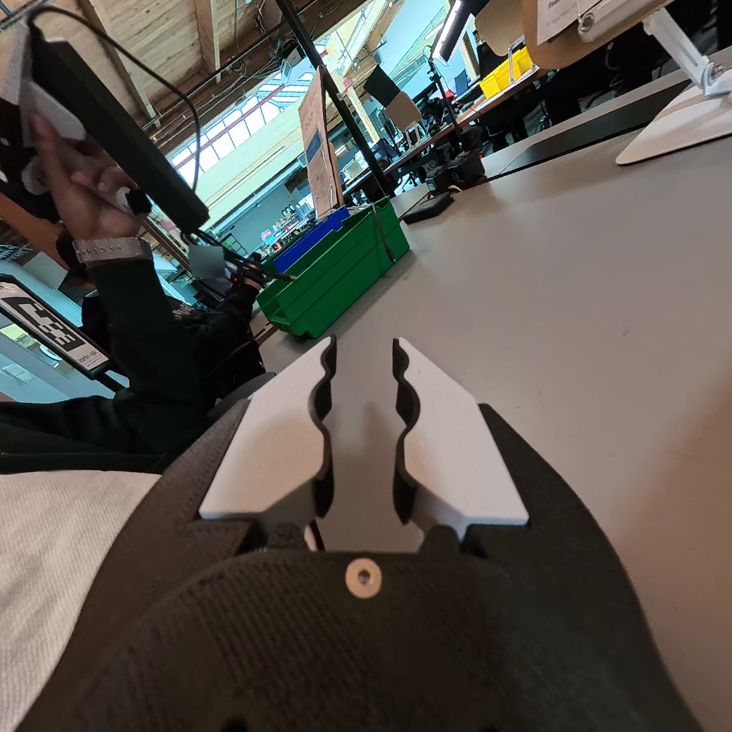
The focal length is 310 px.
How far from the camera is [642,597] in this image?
114mm

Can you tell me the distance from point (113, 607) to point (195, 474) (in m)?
0.03

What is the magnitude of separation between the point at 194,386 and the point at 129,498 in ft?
0.62

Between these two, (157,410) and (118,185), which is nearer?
(118,185)

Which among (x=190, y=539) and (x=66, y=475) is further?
(x=66, y=475)

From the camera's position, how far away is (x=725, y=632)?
0.10 meters

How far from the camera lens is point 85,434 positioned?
0.39 metres

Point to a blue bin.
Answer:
(313, 241)

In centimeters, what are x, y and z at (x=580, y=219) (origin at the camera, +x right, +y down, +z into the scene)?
(22.3, -15.2, 31.9)

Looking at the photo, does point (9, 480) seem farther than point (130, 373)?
No

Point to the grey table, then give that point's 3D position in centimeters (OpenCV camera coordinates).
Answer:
(554, 317), at (15.0, -3.9, 24.3)

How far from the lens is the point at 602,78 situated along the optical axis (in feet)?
4.78

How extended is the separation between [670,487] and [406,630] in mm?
152

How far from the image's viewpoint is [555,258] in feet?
0.98

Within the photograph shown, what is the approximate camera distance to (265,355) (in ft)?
2.25

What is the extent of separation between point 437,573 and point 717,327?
8.63 inches

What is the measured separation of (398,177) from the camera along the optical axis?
3079 mm

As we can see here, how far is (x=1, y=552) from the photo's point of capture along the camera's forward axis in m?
0.21

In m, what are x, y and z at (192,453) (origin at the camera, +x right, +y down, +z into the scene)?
(-0.043, 0.022, 0.076)
